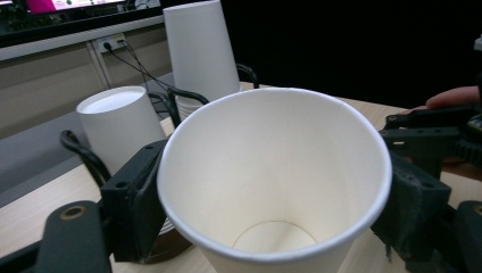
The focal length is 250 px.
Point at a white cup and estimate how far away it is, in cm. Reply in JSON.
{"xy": [117, 115], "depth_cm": 18.3}
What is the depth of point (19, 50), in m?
1.13
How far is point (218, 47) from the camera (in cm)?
23.2
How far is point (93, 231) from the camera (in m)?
0.06
